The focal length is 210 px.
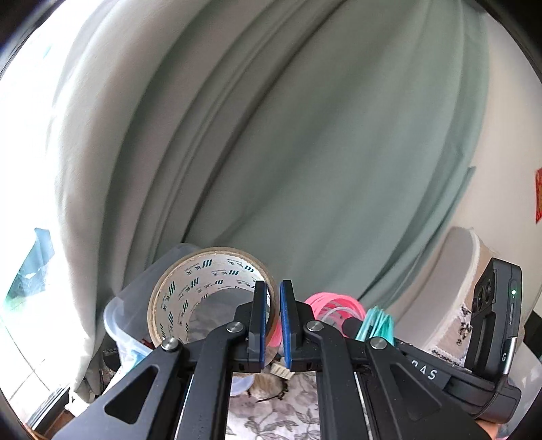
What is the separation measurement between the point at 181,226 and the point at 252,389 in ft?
1.252

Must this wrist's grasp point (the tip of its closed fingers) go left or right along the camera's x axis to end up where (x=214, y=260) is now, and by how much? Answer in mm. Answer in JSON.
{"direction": "left", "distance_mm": 39}

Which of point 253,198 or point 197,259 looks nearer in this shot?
point 197,259

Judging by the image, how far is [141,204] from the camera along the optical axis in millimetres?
249

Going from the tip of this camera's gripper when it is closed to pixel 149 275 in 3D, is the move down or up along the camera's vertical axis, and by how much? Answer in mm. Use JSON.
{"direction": "down", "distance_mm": 41}

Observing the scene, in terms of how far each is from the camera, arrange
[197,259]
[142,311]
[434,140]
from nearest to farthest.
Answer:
[197,259], [142,311], [434,140]

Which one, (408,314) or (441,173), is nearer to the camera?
(441,173)

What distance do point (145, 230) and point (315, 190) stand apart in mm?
355

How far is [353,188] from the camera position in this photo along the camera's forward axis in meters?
0.435

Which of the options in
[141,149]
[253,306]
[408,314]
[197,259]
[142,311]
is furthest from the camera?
[408,314]

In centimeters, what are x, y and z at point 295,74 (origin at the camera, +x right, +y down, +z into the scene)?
(5.8, -34.3, 35.5)

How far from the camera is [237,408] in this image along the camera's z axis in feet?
0.929

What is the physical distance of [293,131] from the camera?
1.338 ft

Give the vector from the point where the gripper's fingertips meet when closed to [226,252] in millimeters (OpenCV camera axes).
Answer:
(-29, -20, 12)

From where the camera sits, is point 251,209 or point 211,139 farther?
point 251,209

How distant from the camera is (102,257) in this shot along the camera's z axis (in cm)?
24.0

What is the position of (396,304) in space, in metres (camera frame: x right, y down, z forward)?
(0.422, 0.240, 0.563)

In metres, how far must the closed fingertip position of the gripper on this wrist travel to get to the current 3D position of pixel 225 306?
0.474

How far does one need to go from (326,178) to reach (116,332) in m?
0.462

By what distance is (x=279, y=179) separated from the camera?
0.445m

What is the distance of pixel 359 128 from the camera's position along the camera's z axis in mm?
385

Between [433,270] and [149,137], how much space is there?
763mm

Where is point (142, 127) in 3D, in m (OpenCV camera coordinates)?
(-0.147, -0.121, 0.186)

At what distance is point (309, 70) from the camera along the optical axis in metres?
0.350

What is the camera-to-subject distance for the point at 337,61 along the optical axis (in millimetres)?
334

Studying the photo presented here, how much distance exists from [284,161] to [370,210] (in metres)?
0.229

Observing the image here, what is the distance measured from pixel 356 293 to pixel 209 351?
0.519 m
